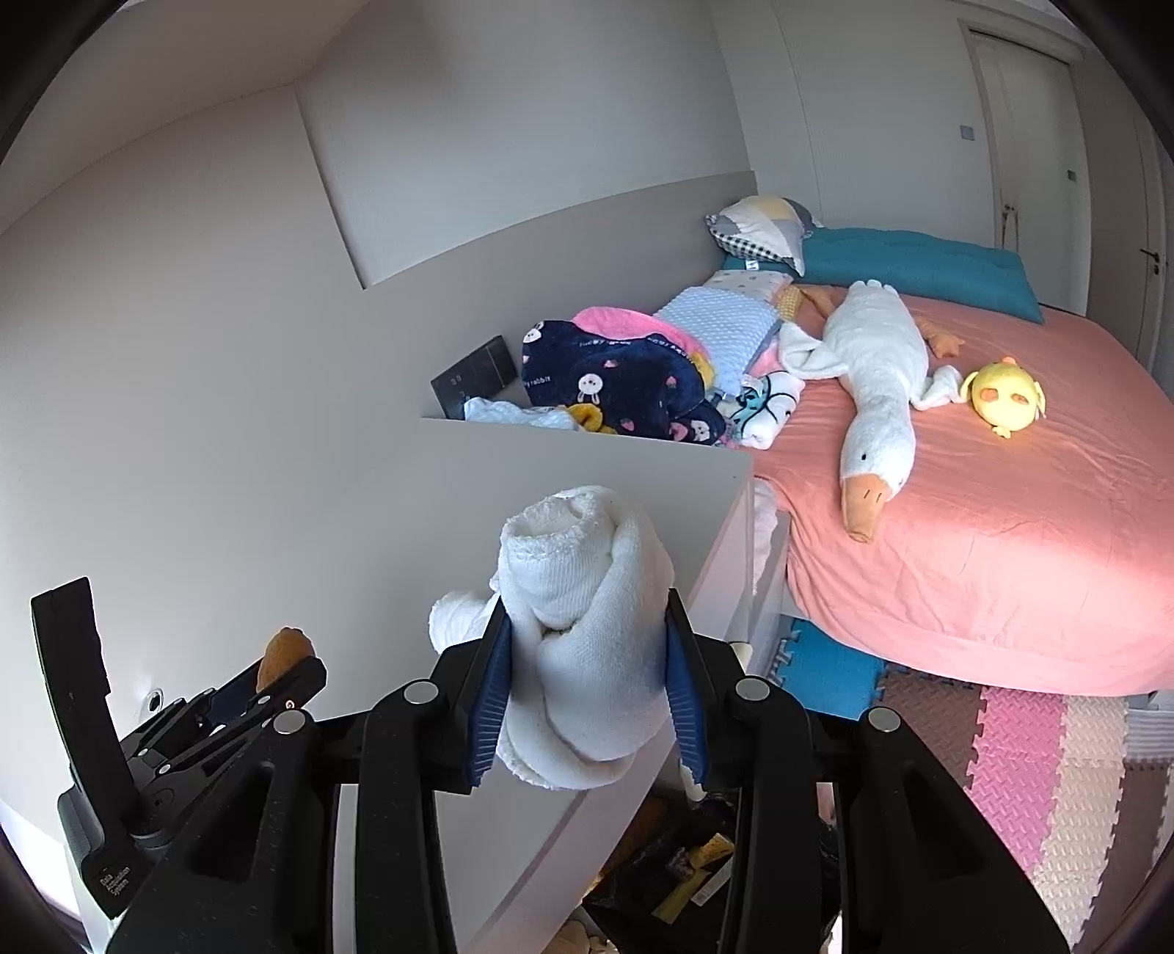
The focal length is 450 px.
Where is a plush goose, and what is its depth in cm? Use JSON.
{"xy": [874, 346], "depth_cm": 78.5}
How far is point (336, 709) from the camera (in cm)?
27.8
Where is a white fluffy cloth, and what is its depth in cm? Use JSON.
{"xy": [580, 581], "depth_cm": 9.6}
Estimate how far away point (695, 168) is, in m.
1.368
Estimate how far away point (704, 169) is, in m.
1.438
